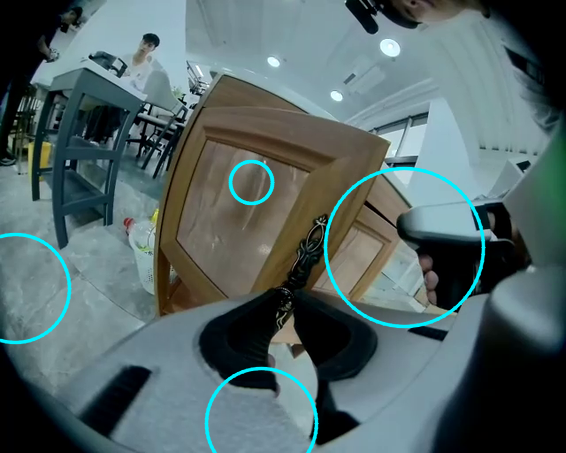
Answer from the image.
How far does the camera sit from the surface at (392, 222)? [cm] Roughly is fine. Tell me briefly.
Close to 29 centimeters.

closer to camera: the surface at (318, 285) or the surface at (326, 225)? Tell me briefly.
The closer one is the surface at (326, 225).

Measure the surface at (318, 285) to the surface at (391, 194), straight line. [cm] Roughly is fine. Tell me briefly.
About 29 centimeters.

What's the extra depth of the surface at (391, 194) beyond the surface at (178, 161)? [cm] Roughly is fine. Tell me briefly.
It's 8 centimeters deeper.

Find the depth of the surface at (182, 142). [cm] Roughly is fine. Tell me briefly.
I'd say 18 centimeters.

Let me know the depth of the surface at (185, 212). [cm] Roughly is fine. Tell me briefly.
Its depth is about 21 centimeters.

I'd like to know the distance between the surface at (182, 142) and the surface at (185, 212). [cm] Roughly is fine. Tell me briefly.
Roughly 12 centimeters in a straight line.

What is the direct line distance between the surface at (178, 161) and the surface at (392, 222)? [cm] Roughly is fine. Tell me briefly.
I get 49 centimeters.

